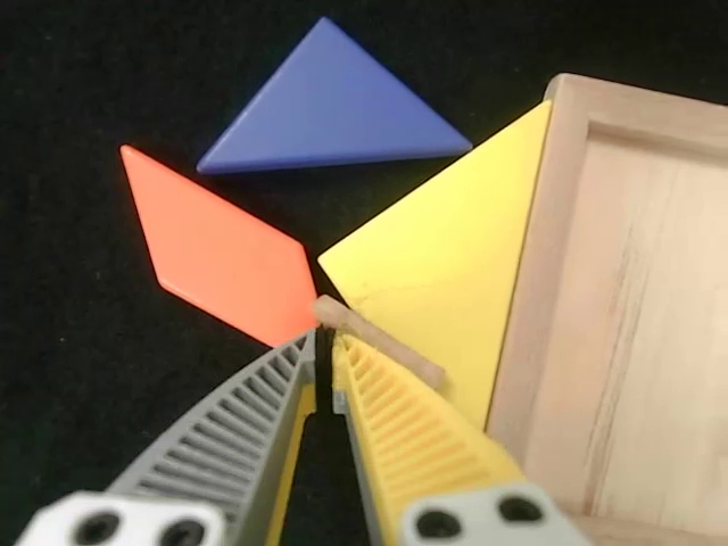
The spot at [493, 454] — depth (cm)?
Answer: 8.8 cm
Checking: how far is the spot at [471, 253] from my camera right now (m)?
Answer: 0.138 m
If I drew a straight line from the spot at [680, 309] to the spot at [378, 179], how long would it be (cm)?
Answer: 9.1 cm
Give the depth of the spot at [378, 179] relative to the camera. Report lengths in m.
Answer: 0.139 m
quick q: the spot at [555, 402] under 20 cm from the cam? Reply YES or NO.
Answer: YES
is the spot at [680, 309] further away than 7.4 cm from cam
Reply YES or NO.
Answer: YES
